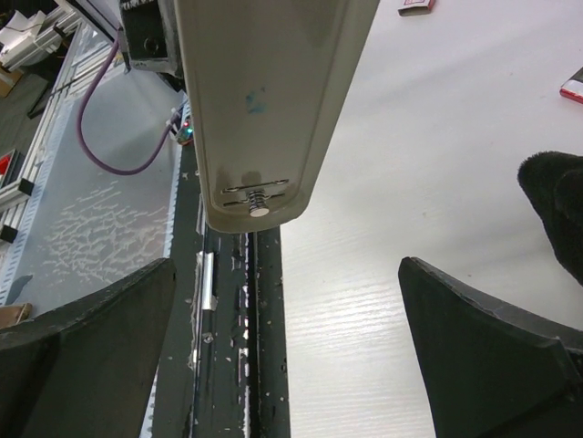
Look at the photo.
Less than 0.2 m between the lens and point (133, 385)? (Y/N) -> Y.
how far point (242, 165) from point (434, 334)
Tell me briefly. -> The segment joining point (242, 165) and point (434, 334) has a length of 0.074 m.
What's the camera-distance offset of point (223, 280) beyond point (434, 334)? Tell me briefly. -> The depth of point (223, 280) exceeds that of point (434, 334) by 0.323 m.
In terms of distance to the camera, which is greater: point (494, 301) or point (468, 37)? Tell me briefly. -> Measured from the camera, the farther of point (494, 301) and point (468, 37) is point (468, 37).
Determine whether point (242, 165) is located at a distance greater than 0.22 m from the camera. (Y/N) -> N.
